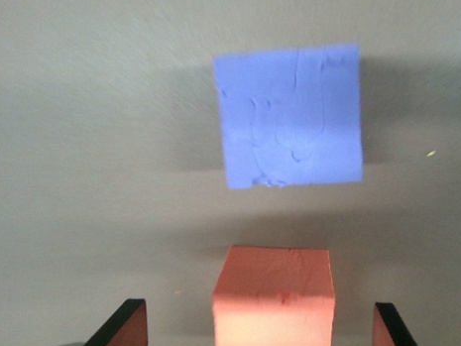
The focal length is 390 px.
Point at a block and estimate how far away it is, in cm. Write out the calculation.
Position in the image: (274, 293)
Edge pixels: (214, 319), (331, 324)
Span in the image = √((331 − 214)² + (324 − 319)²) = 117 px
True span ≈ 5.9 cm
Depth = focal length × true span / span in the image = 390 × 5.9 / 117 = 19.7 cm
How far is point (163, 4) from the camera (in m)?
0.209
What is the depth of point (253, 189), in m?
0.235
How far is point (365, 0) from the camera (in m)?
0.207
